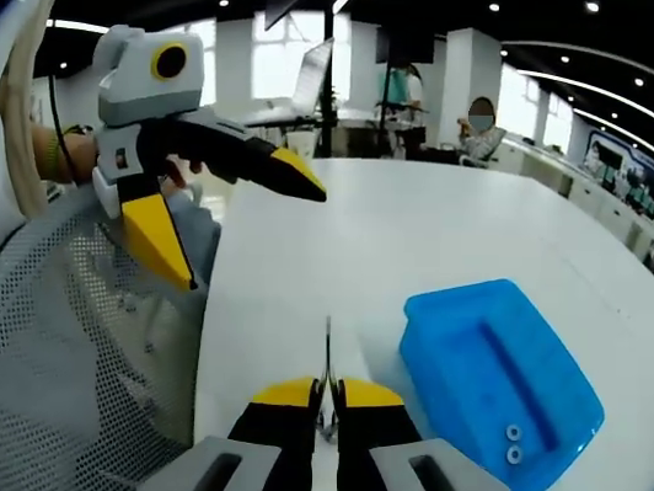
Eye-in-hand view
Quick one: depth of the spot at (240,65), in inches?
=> 125.3 inches
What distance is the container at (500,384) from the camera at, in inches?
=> 6.3 inches
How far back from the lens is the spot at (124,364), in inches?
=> 5.1 inches
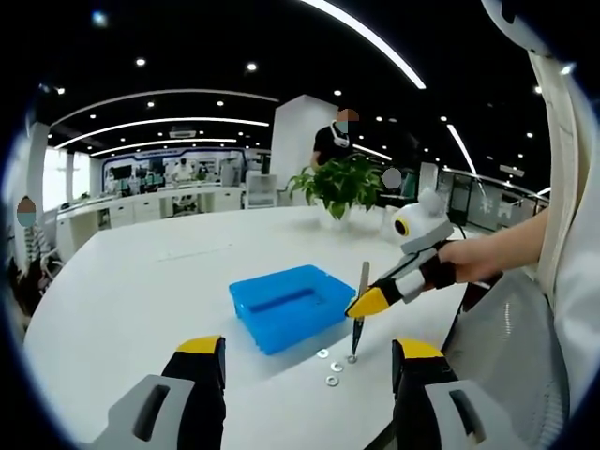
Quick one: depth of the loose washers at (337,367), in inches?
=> 8.6 inches
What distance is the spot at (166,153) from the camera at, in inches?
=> 153.0 inches
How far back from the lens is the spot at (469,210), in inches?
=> 157.8 inches
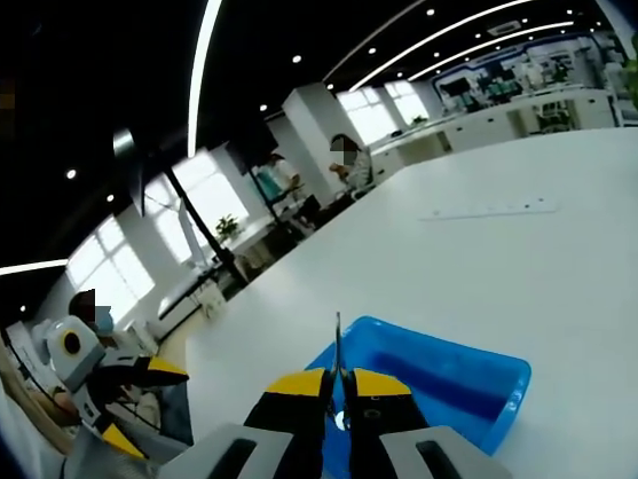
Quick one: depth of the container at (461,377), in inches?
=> 5.4 inches
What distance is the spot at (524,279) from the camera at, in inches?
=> 7.6 inches
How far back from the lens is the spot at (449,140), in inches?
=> 86.0 inches
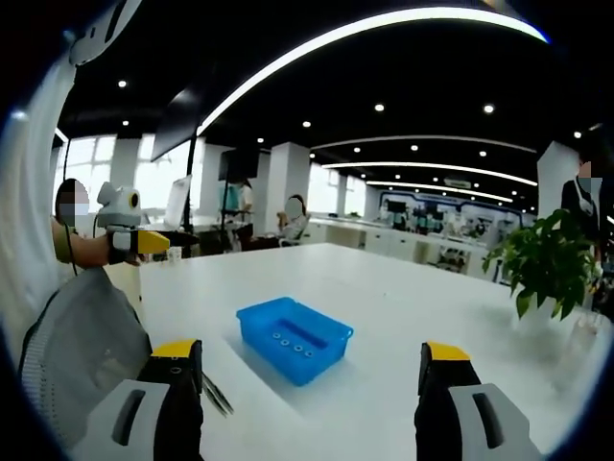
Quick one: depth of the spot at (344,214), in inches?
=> 216.0 inches
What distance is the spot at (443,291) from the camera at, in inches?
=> 24.2 inches
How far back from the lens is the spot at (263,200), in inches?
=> 192.2 inches
